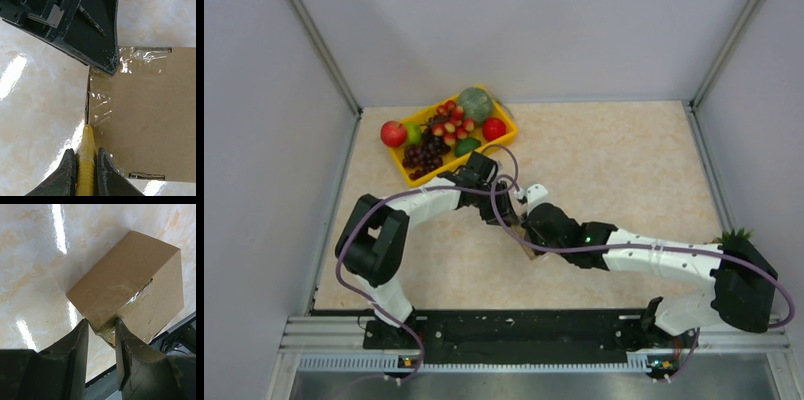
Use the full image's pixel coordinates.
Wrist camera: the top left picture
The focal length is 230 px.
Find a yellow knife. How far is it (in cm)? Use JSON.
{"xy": [86, 138], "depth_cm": 15.4}
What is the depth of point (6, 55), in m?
0.258
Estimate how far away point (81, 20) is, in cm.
13.9
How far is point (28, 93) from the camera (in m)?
0.257
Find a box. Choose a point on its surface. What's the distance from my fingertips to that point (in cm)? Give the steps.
Where the fingertips would meet: pixel (89, 154), depth ≈ 14.9 cm
Box: pixel (159, 116), depth ≈ 18.8 cm
Ahead = object depth − fingertip depth = 18.8 − 14.9 = 3.9 cm
Right of the fingertips ≈ 5.7 cm
Down from the fingertips ≈ -2.6 cm
Straight-line distance = √(ahead² + right² + down²) = √(3.9² + 5.7² + (-2.6)²) = 7.4 cm
